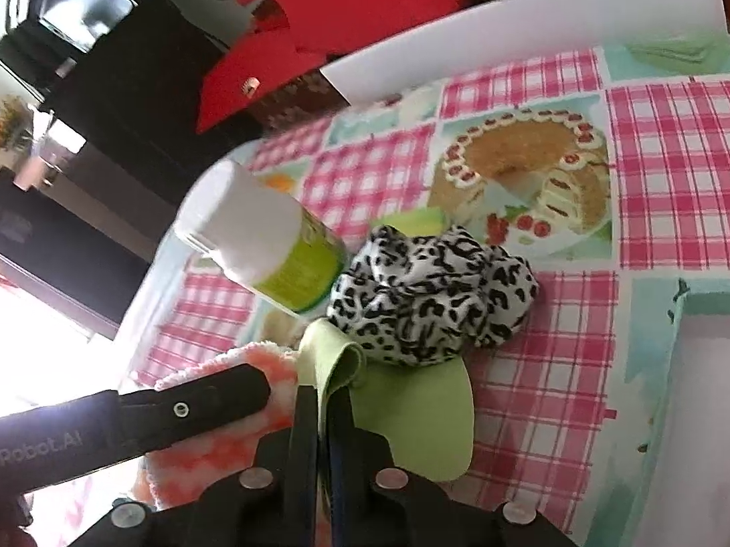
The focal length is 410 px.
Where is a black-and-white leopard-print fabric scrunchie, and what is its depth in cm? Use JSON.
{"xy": [411, 298], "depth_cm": 15.2}
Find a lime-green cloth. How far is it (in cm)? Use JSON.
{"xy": [429, 437], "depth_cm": 13.5}
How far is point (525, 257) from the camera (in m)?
0.18
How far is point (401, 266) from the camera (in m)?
0.16
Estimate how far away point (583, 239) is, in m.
0.16
